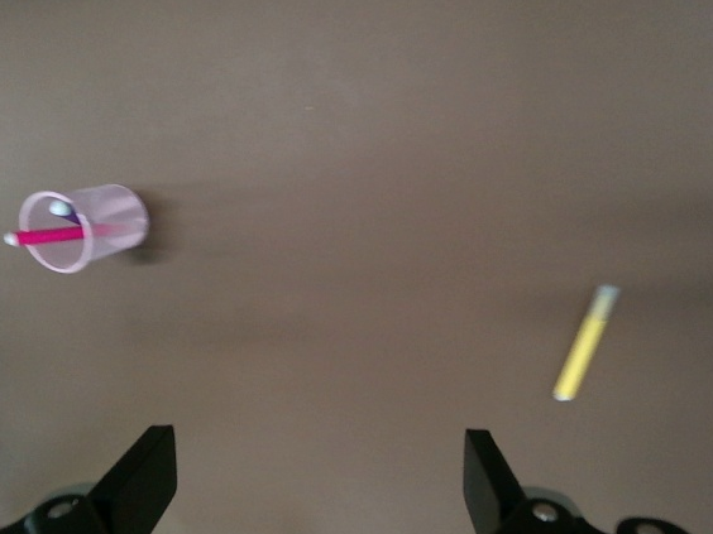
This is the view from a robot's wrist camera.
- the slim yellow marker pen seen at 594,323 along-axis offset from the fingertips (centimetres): 32.8
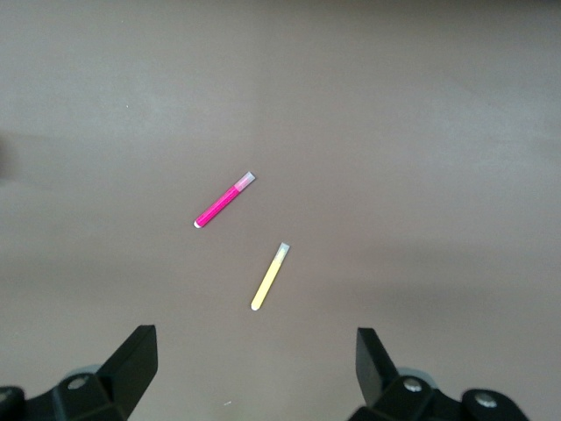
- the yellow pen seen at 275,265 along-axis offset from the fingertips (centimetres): 43.1
